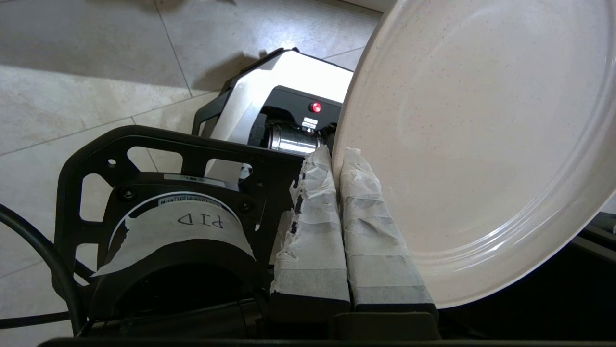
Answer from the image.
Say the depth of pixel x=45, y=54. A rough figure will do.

78 centimeters

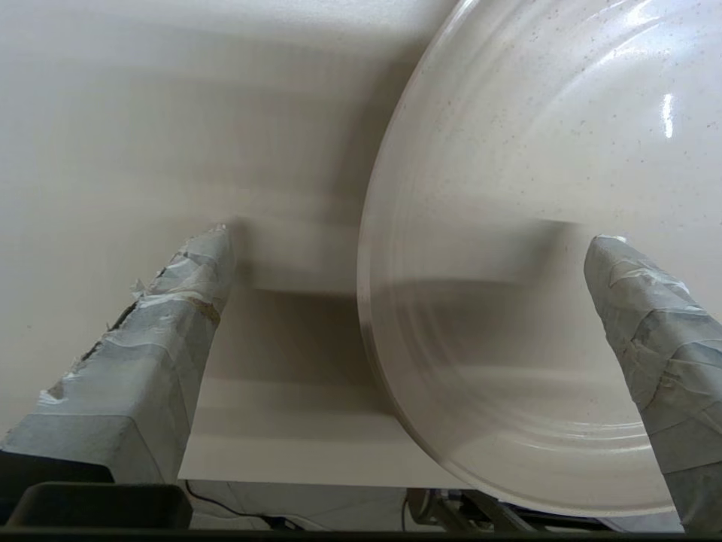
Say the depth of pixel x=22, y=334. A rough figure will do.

16 centimeters

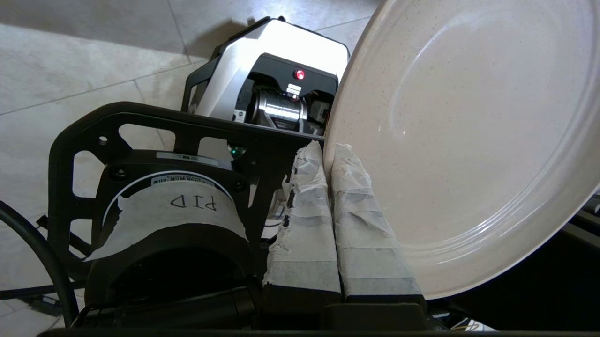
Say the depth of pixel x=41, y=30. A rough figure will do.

82 centimeters

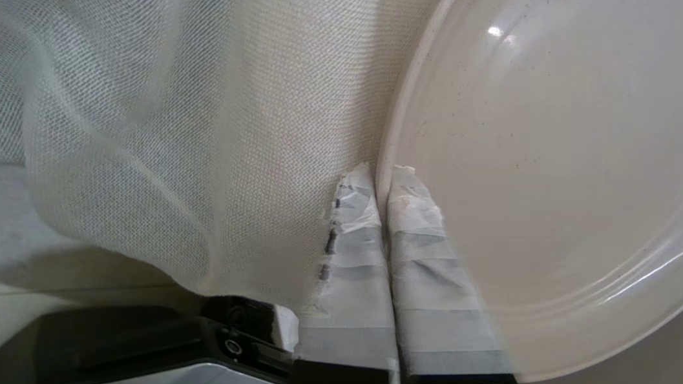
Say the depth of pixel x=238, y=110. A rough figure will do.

11 centimeters

